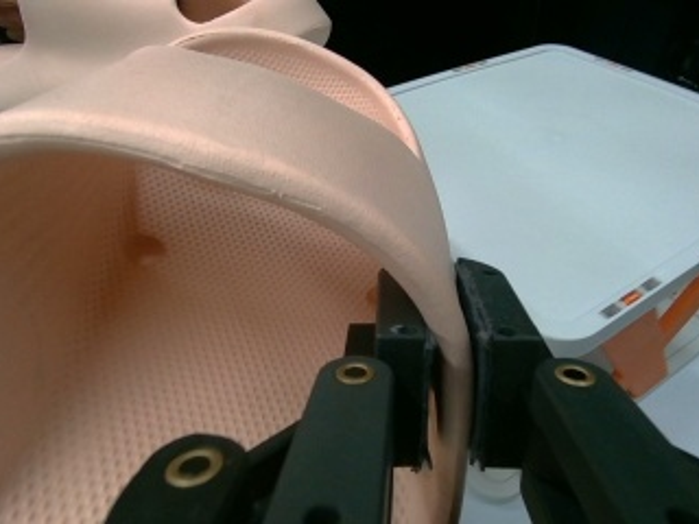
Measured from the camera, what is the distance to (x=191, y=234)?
0.147m

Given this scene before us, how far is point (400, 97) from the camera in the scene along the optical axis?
347 mm

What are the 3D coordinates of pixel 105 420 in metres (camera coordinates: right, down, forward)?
(-0.052, 0.034, 0.107)

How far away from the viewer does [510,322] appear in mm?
74

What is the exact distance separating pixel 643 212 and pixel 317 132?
21.9 centimetres

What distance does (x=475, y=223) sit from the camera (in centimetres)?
23.7

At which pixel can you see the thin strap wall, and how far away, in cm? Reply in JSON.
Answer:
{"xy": [254, 121], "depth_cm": 7.4}

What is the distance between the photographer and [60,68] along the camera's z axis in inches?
10.38

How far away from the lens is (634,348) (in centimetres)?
24.4

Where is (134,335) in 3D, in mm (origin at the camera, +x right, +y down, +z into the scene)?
(-56, 19, 130)

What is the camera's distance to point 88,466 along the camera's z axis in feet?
0.328

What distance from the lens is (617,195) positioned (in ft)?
0.805

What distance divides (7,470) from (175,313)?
50mm

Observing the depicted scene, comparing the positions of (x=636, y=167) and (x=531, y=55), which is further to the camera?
(x=531, y=55)

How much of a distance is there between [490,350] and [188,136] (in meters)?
0.053

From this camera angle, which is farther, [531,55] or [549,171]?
[531,55]

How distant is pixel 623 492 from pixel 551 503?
21 millimetres
